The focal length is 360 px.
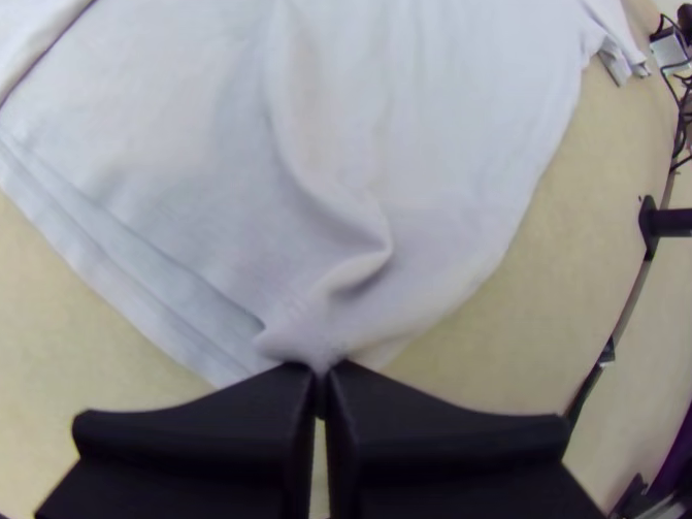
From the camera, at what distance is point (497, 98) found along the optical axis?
8.04 inches

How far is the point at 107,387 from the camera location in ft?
0.46

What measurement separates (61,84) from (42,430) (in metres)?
0.20

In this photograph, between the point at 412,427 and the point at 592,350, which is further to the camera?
the point at 592,350

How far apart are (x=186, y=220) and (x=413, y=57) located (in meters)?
0.16

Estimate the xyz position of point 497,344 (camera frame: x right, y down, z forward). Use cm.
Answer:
(9.6, 5.2, 20.4)

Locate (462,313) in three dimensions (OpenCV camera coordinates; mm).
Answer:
(67, 30, 196)

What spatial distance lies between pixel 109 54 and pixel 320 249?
0.16 meters

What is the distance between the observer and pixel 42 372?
5.12 inches

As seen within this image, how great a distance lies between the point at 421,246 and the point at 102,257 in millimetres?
161

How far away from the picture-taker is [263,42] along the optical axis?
162 millimetres

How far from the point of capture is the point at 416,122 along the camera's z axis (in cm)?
18.7

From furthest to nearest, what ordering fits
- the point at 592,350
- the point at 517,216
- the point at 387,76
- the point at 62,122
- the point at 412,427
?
the point at 592,350, the point at 517,216, the point at 387,76, the point at 62,122, the point at 412,427

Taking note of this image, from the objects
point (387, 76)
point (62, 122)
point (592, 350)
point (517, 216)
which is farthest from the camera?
point (592, 350)

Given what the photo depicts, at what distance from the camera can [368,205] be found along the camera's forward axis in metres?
0.17

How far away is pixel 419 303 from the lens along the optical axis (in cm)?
17.8

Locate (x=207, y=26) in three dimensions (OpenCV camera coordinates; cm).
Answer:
(-7.2, -12.8, 15.2)

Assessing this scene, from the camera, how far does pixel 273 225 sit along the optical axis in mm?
165

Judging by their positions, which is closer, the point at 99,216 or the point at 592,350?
the point at 99,216

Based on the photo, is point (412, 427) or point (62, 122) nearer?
point (412, 427)

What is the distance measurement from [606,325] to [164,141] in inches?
13.60

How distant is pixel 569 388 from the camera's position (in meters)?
0.23

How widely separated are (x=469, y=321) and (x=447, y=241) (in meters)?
0.05
